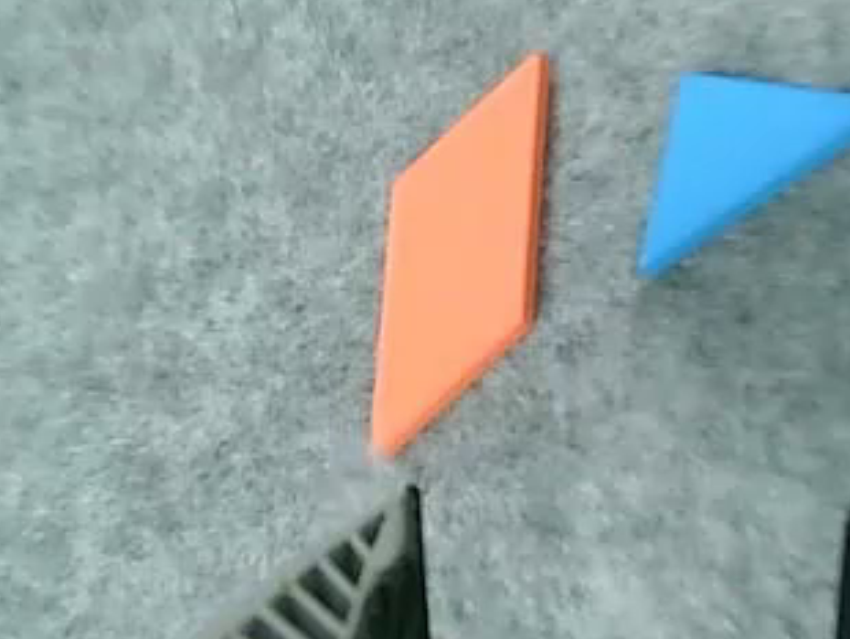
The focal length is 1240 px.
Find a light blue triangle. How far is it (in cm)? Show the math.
Location: (741, 157)
Endpoints: (691, 72), (772, 195)
Span in the image = √((772 - 691)² + (195 - 72)²) = 147 px
Real span ≈ 2.6 cm
Distance = focal length · real span / span in the image = 1240 · 2.6 / 147 = 21.9 cm
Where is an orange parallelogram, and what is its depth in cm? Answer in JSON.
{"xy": [462, 253], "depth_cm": 21.2}
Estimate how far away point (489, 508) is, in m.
0.21
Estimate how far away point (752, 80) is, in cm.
20.9
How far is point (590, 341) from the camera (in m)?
0.21
